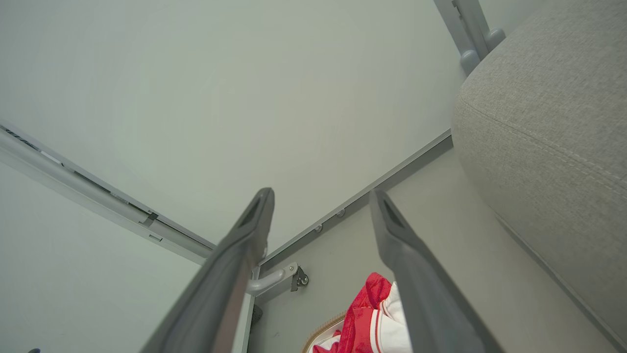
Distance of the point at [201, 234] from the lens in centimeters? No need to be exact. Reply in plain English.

85 centimetres, roughly.

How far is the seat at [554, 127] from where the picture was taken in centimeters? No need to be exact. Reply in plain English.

Close to 21 centimetres.

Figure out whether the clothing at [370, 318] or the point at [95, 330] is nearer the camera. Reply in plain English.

That's the clothing at [370, 318].

